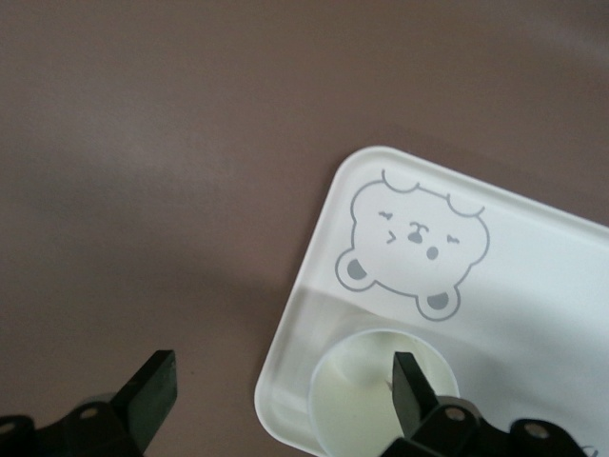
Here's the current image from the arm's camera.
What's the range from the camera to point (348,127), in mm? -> 273 millimetres.
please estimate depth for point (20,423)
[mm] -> 98 millimetres.
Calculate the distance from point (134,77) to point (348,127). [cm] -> 16.7 centimetres.
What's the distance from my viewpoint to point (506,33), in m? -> 0.269 metres.
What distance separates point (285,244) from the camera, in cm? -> 27.4 centimetres.
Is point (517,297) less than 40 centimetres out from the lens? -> Yes.
